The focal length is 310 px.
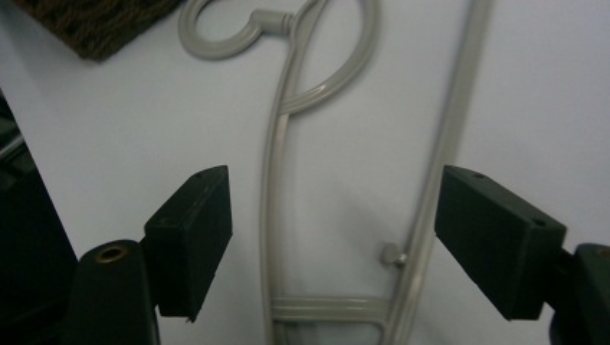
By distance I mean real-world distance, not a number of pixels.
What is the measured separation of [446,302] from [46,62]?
0.30m

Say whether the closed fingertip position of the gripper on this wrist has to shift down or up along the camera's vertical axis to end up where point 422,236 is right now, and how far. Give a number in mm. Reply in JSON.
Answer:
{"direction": "down", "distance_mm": 24}

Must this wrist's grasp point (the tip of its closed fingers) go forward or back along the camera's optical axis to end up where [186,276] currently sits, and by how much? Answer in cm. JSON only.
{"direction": "back", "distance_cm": 4.4}

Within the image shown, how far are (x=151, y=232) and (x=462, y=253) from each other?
0.265 feet

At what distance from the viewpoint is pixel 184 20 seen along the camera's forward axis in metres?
0.22

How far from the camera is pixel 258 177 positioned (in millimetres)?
172

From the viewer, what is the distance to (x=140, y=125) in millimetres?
195

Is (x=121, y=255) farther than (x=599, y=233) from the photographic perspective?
No

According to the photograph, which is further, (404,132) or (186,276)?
(404,132)

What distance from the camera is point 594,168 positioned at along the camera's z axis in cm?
14.5

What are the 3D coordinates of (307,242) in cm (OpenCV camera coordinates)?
(0.1, 3.5, 15.6)

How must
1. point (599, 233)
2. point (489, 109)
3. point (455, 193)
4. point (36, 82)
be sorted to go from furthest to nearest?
point (36, 82)
point (489, 109)
point (599, 233)
point (455, 193)

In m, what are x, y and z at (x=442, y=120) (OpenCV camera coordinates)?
(0.073, -0.028, 0.165)

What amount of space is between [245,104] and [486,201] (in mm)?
145

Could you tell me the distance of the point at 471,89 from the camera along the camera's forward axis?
167mm

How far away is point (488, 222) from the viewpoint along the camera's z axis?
0.08 m

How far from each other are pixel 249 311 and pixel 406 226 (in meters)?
0.09

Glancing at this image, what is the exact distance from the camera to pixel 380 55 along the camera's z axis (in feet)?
0.60

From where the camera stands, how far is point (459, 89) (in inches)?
6.62

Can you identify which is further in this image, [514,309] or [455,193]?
[455,193]

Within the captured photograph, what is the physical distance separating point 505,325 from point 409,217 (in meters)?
0.06

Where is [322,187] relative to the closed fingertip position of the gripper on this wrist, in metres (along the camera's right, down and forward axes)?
(0.001, 0.001, 0.051)

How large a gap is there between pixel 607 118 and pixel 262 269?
0.601ft

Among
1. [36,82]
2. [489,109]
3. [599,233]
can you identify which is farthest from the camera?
[36,82]

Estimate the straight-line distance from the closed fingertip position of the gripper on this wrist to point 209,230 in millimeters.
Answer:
47

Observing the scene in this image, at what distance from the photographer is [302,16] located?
7.87 inches

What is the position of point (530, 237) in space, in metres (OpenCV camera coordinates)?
(0.048, 0.014, 0.066)
